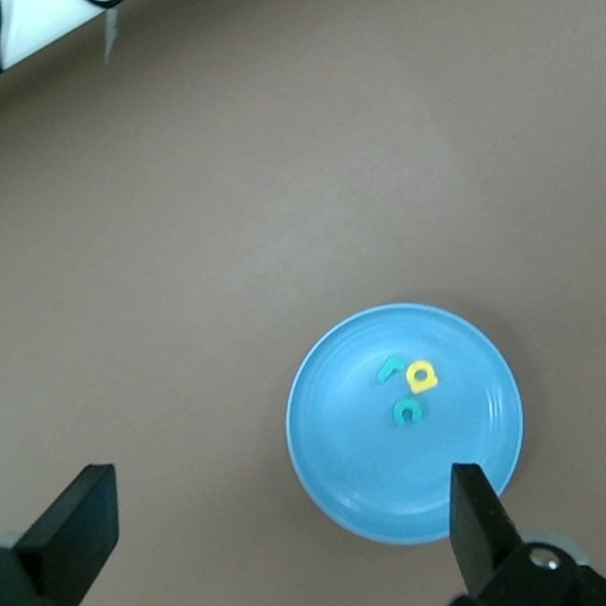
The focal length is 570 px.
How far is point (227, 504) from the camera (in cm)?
49.6
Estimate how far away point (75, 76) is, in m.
0.531
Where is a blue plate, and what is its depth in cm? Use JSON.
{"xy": [377, 438], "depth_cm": 48.9}
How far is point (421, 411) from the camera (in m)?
0.487
